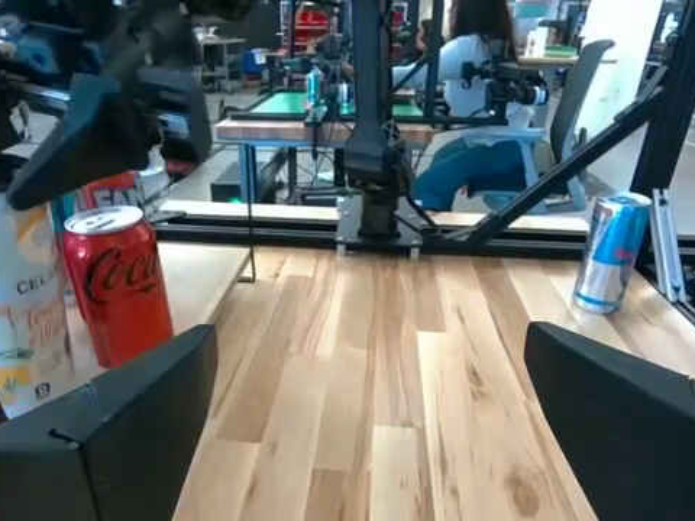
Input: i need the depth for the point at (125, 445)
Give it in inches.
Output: 2.6 in
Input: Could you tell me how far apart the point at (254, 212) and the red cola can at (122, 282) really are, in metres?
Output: 0.518 m
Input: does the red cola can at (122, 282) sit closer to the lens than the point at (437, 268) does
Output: yep
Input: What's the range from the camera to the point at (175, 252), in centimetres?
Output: 58.3 cm
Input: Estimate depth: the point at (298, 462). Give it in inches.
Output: 13.9 in
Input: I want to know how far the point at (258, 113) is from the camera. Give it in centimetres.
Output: 181.4 cm
